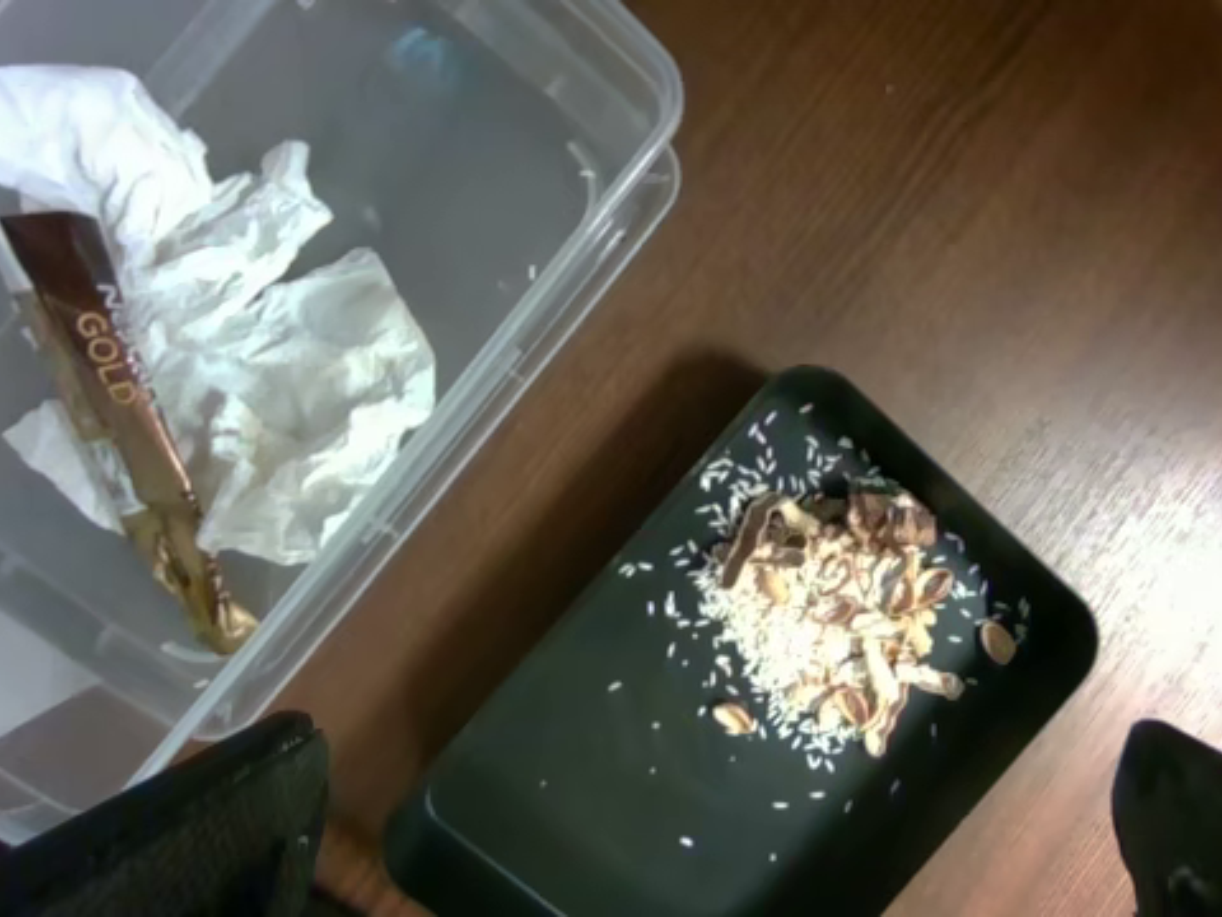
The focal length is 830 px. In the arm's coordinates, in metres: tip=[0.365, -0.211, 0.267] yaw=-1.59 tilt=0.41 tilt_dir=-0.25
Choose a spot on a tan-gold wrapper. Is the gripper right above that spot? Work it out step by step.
Tan-gold wrapper: at (47, 245)
Where the gripper would land: (655, 518)
Offset right in the image ≈ -0.208 m
Offset up in the image ≈ 0.098 m
Image right, in the arm's axes = (cos(yaw), sin(yaw)) = (cos(-1.59), sin(-1.59)) = (-0.019, -1.000)
Image up, in the arm's axes = (-sin(yaw), cos(yaw)) = (1.000, -0.019)
Move = offset right · image right + offset up · image up = -0.208 · (-0.019, -1.000) + 0.098 · (1.000, -0.019) = (0.102, 0.206) m
Target = tip + move = (0.365, -0.211) + (0.102, 0.206) = (0.467, -0.005) m
Distance to move = √(0.102² + 0.206²) = 0.230 m
Lined up (within 0.02 m)? 0.230 ≥ 0.02, so no
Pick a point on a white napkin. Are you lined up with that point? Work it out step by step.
White napkin: at (291, 365)
Where the gripper would land: (655, 518)
Offset right in the image ≈ -0.145 m
Offset up in the image ≈ 0.062 m
Image right, in the arm's axes = (cos(yaw), sin(yaw)) = (cos(-1.59), sin(-1.59)) = (-0.019, -1.000)
Image up, in the arm's axes = (-sin(yaw), cos(yaw)) = (1.000, -0.019)
Move = offset right · image right + offset up · image up = -0.145 · (-0.019, -1.000) + 0.062 · (1.000, -0.019) = (0.065, 0.144) m
Target = tip + move = (0.365, -0.211) + (0.065, 0.144) = (0.430, -0.067) m
Distance to move = √(0.065² + 0.144²) = 0.158 m
Lined up (within 0.02 m)? 0.158 ≥ 0.02, so no
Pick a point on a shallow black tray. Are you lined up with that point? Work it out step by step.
Shallow black tray: at (584, 775)
Where the gripper would land: (655, 518)
Offset right in the image ≈ -0.031 m
Offset up in the image ≈ -0.117 m
Image right, in the arm's axes = (cos(yaw), sin(yaw)) = (cos(-1.59), sin(-1.59)) = (-0.019, -1.000)
Image up, in the arm's axes = (-sin(yaw), cos(yaw)) = (1.000, -0.019)
Move = offset right · image right + offset up · image up = -0.031 · (-0.019, -1.000) + (-0.117) · (1.000, -0.019) = (-0.116, 0.033) m
Target = tip + move = (0.365, -0.211) + (-0.116, 0.033) = (0.249, -0.178) m
Distance to move = √((-0.116)² + 0.033²) = 0.121 m
Lined up (within 0.02 m)? 0.121 ≥ 0.02, so no
